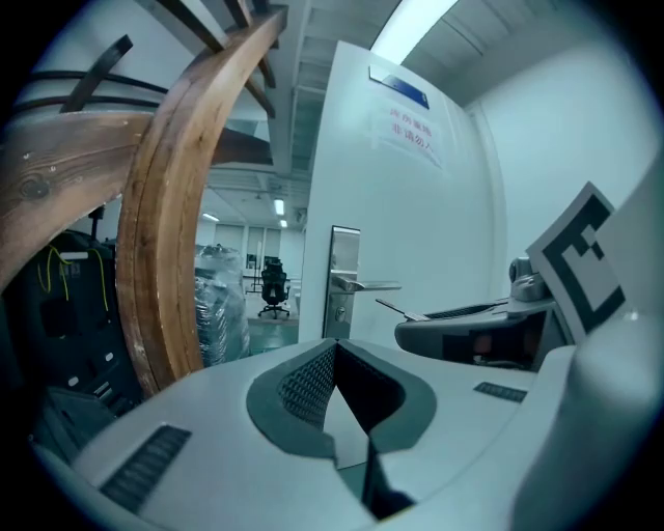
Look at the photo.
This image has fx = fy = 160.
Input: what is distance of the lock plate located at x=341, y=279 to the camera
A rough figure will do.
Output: Close to 35 cm.
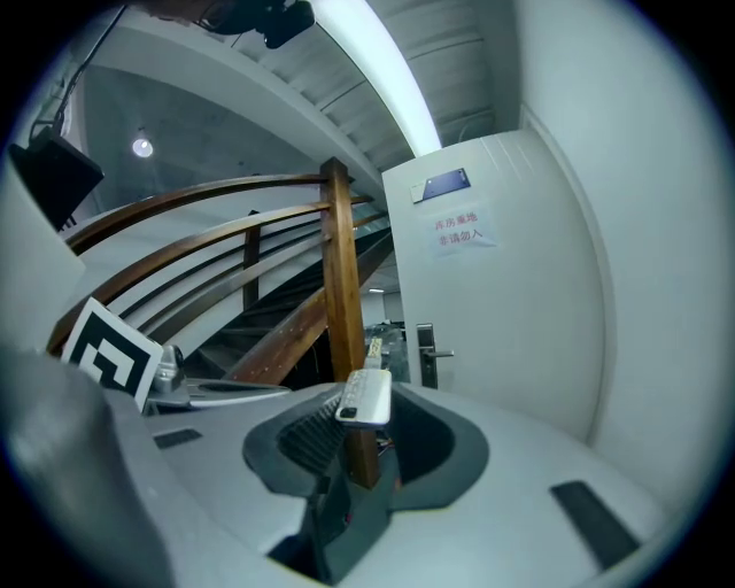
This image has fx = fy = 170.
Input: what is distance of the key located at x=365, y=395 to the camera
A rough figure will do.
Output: Close to 9 cm.
